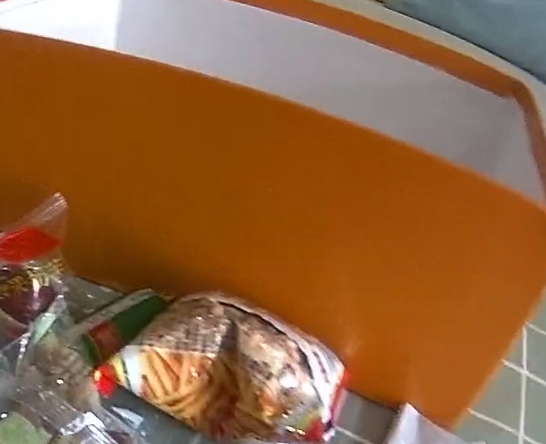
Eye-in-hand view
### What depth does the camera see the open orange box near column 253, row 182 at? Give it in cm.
Approximately 23.7 centimetres.

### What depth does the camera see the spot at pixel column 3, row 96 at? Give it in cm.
Approximately 25.0 centimetres.

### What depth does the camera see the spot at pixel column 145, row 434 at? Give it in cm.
Approximately 22.3 centimetres.

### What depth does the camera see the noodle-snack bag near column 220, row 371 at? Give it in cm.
Approximately 20.7 centimetres.

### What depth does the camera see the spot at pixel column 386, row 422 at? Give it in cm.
Approximately 26.2 centimetres.

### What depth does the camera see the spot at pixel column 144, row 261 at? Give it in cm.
Approximately 27.2 centimetres.

